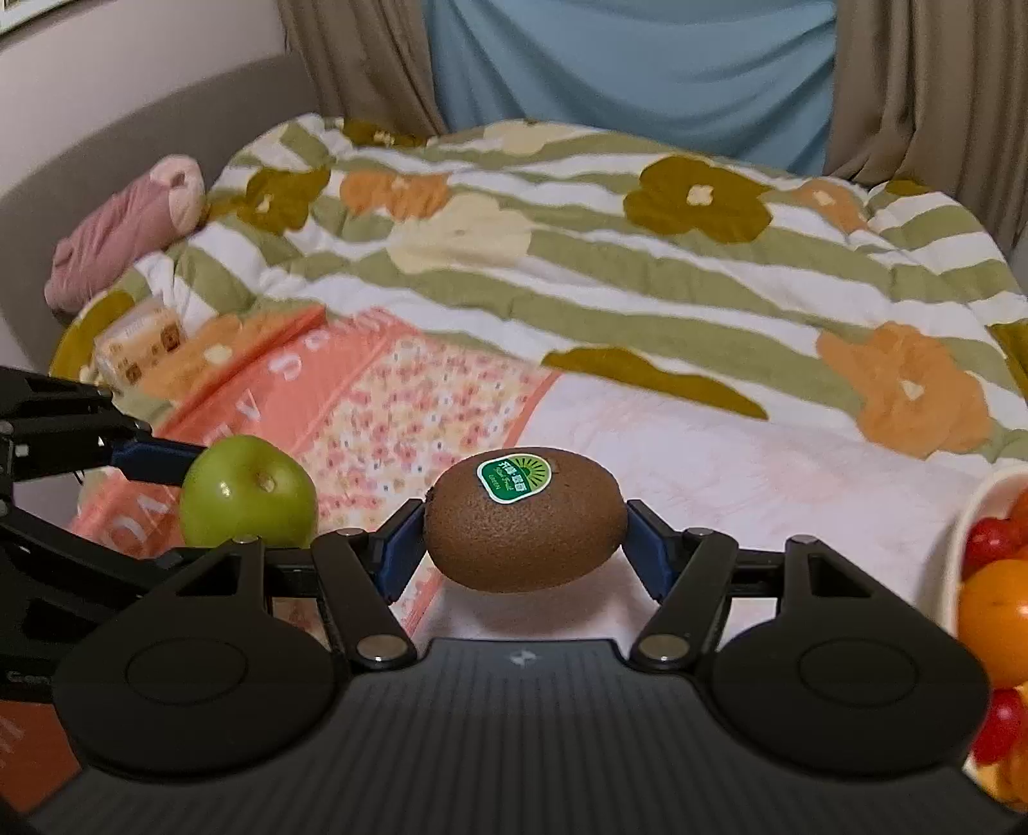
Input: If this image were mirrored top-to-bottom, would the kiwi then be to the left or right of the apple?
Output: Right.
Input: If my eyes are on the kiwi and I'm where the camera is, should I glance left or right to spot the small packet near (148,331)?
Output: Left.
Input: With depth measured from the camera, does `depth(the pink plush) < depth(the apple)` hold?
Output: No.
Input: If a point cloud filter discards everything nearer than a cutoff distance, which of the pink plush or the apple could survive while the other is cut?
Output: The pink plush.
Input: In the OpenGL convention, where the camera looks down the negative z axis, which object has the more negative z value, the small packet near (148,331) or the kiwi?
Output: The small packet.
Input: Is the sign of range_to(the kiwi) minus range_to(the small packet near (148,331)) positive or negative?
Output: Negative.
